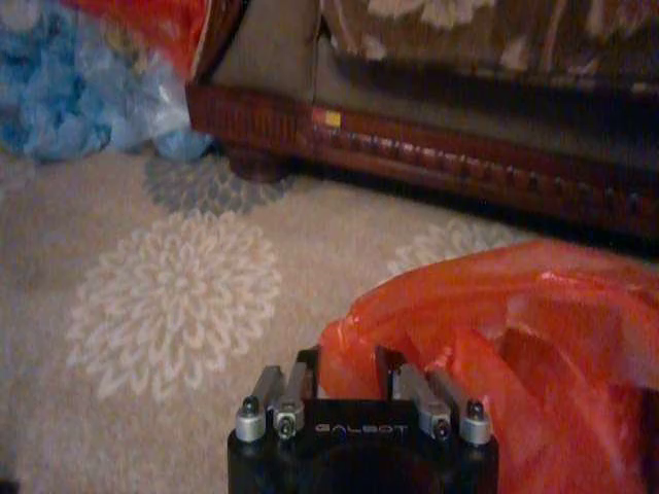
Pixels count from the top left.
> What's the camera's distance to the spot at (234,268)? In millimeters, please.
Approx. 586 millimeters.
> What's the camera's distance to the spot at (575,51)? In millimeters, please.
Approx. 429 millimeters.
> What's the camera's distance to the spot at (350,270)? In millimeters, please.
Approx. 609 millimeters.
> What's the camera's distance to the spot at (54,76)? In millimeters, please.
Approx. 727 millimeters.
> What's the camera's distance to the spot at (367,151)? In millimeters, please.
Approx. 643 millimeters.
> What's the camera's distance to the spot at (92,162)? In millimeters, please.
Approx. 764 millimeters.
